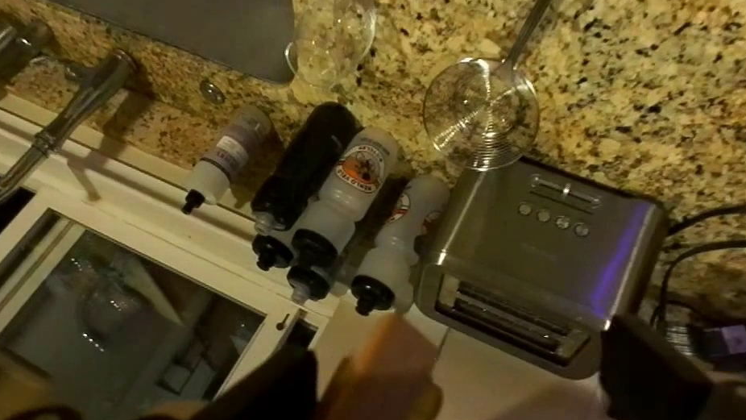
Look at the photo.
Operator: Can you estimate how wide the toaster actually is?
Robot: 9.9 inches
